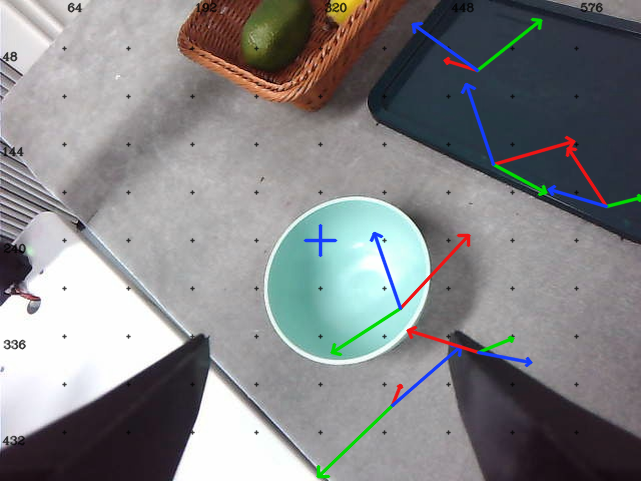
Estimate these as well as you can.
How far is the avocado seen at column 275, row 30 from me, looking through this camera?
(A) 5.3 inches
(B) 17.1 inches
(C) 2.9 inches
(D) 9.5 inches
(B)
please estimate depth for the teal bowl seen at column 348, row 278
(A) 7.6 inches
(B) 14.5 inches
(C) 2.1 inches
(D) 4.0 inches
(B)
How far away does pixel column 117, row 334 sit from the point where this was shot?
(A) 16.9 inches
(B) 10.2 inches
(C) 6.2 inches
(A)
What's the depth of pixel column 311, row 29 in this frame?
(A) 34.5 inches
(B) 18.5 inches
(B)
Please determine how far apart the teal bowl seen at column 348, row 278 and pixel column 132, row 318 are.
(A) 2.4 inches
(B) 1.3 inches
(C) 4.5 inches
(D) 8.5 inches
(D)
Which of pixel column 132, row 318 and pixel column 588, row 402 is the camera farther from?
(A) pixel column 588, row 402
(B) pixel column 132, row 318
(B)
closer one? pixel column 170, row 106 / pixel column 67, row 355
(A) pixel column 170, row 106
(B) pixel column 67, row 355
(B)
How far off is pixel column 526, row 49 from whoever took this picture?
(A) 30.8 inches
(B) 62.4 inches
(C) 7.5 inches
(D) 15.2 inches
(D)
